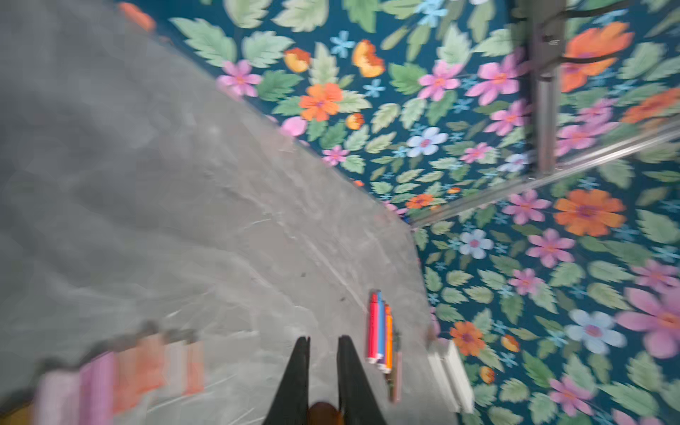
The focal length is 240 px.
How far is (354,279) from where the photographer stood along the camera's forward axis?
45.5 cm

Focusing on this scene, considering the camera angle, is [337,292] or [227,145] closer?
[227,145]

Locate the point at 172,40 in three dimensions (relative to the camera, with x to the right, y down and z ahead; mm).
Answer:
(-206, -220, 319)

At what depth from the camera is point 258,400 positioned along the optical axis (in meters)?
0.245

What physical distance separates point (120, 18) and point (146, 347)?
32.9 cm

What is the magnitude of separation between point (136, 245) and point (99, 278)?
0.034 metres

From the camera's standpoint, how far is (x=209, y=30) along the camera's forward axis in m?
0.319

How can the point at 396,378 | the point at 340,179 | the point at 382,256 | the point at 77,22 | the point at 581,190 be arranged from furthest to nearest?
the point at 581,190
the point at 382,256
the point at 340,179
the point at 396,378
the point at 77,22

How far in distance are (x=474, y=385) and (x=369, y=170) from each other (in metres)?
0.633

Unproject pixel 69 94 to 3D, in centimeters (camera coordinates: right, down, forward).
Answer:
(-22.3, -9.9, 20.6)

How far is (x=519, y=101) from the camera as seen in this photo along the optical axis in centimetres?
47.3

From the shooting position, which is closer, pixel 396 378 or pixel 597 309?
pixel 396 378

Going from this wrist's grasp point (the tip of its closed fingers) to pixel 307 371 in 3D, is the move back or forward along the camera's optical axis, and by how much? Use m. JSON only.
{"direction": "back", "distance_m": 0.020}

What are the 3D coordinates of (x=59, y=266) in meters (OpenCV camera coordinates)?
(-0.190, 0.034, 0.169)

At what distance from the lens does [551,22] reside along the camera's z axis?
316 millimetres

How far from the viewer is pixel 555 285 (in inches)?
24.09

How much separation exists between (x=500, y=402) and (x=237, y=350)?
2.440 feet

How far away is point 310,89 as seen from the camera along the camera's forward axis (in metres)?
0.406

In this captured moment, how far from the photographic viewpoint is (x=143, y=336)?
191 mm

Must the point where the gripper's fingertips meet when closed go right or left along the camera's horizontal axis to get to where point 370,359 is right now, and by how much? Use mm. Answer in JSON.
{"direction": "right", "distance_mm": 76}

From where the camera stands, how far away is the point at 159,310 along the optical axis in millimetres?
205

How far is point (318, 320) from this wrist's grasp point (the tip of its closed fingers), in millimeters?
269

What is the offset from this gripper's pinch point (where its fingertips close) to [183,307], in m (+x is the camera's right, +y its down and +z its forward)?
(-0.131, 0.029, 0.126)

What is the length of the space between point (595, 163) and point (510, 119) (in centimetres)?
33.2

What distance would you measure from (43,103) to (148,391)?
0.231 meters

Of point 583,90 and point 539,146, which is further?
point 539,146

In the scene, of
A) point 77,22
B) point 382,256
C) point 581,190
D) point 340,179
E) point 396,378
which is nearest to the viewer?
point 77,22
